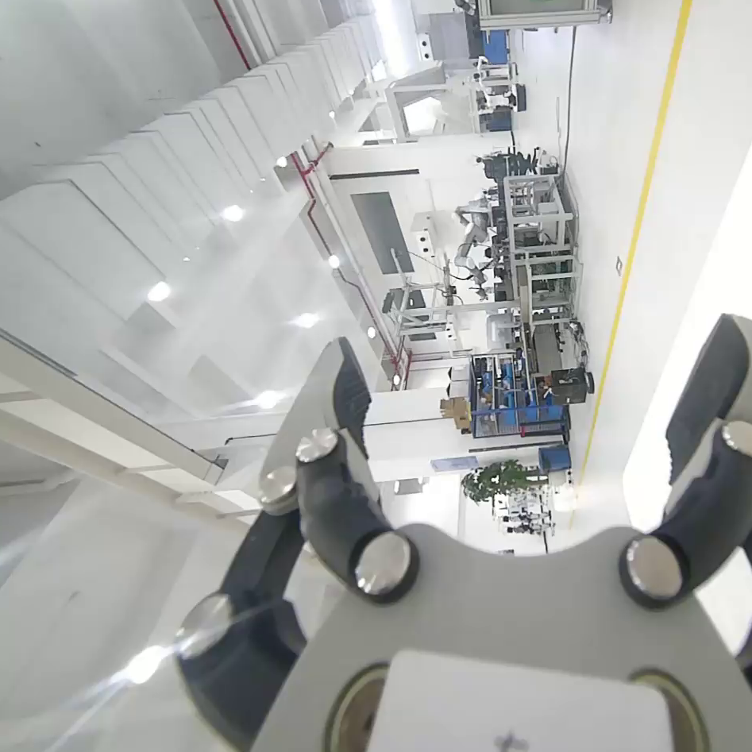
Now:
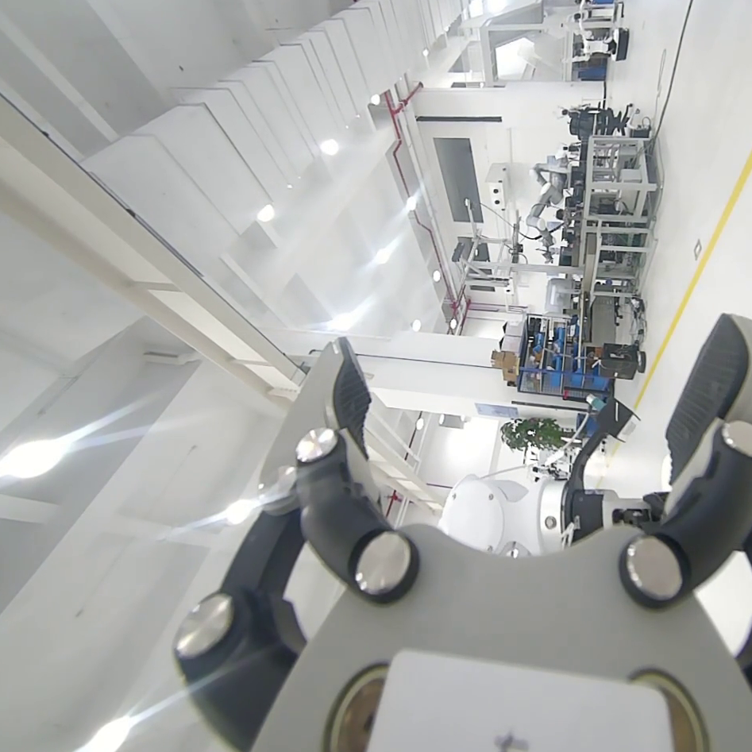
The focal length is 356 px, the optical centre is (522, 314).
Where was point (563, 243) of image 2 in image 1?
[496, 279]
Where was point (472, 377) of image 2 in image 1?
[423, 433]
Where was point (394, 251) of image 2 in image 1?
[319, 313]
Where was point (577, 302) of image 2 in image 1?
[519, 335]
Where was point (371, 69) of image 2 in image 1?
[273, 133]
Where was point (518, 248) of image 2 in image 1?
[451, 290]
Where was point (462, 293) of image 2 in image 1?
[402, 346]
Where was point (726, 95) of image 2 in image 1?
[616, 130]
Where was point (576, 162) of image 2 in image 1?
[495, 202]
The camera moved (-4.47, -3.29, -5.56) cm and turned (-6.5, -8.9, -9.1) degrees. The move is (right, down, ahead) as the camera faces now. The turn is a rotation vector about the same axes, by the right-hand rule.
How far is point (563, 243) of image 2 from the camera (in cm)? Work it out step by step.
Match in image 1: (496, 279)
Lens distortion: small
Without the rotation = (496, 279) rotated by (6.5, 8.9, 9.1) degrees = (561, 238)
Parallax in y = 238 - 243 = -5 px, too small to triangulate
Depth ≈ 522.2 cm
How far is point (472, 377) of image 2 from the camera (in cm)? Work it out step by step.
Match in image 1: (423, 433)
Lens distortion: small
Without the rotation = (423, 433) rotated by (6.5, 8.9, 9.1) degrees = (469, 375)
Parallax in x = 469 - 472 = -3 px, too small to triangulate
Depth ≈ 603.5 cm
